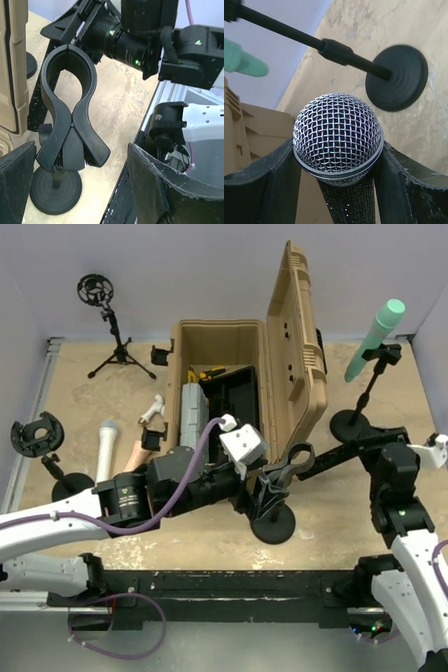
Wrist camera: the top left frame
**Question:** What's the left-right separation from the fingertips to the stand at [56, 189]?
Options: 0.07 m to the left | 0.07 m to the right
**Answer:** 0.07 m to the left

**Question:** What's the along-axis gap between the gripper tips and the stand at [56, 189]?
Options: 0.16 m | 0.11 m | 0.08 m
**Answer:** 0.08 m

